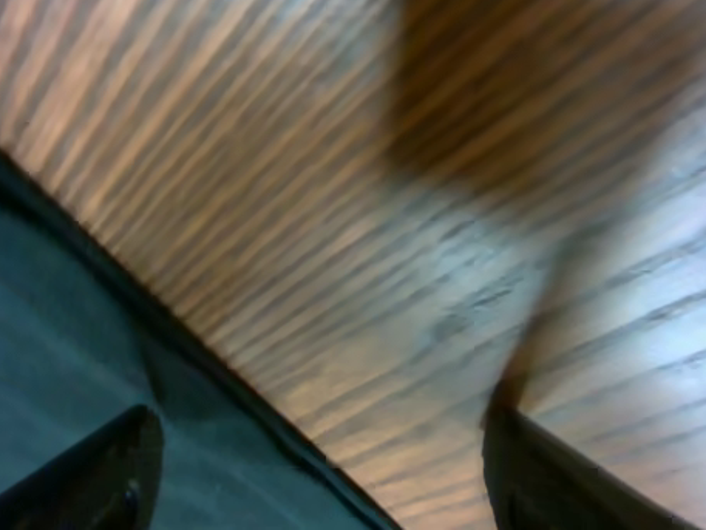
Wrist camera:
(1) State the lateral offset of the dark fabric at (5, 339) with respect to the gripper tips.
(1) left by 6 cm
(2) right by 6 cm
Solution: 1
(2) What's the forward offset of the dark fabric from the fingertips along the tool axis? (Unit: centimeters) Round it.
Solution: 1 cm
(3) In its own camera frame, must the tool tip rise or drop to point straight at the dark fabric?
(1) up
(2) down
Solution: 1
